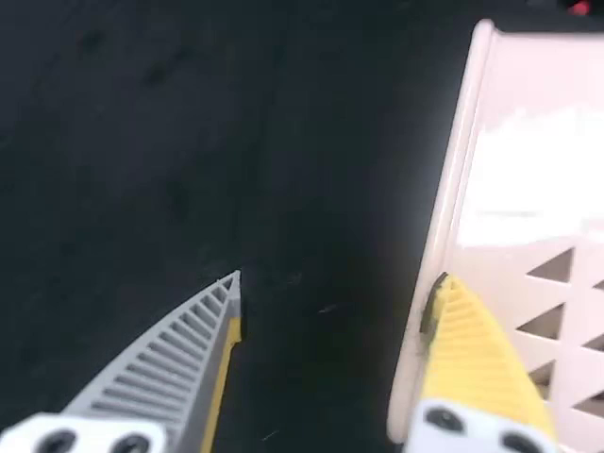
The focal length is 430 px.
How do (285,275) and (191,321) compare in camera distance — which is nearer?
(191,321)

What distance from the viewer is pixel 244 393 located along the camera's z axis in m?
0.17

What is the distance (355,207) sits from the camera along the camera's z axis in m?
0.17

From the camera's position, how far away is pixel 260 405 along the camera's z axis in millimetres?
164

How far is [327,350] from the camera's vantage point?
16.6 cm

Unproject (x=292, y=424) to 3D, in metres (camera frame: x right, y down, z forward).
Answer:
(0.000, 0.077, 0.164)

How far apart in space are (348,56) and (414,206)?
65mm

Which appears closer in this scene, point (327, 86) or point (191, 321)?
point (191, 321)

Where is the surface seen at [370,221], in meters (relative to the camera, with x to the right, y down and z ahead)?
(0.031, 0.000, 0.168)

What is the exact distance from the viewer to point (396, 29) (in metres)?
0.17

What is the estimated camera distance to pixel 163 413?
0.08 metres

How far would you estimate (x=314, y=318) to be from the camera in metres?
0.17

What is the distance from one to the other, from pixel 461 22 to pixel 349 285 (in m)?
0.11

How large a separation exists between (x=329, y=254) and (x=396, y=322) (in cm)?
3.7

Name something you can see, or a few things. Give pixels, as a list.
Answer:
- basket (528,189)

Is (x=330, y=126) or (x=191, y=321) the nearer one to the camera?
(x=191, y=321)

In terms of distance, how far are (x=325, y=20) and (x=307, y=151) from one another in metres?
0.05

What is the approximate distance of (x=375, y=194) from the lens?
16.8 cm
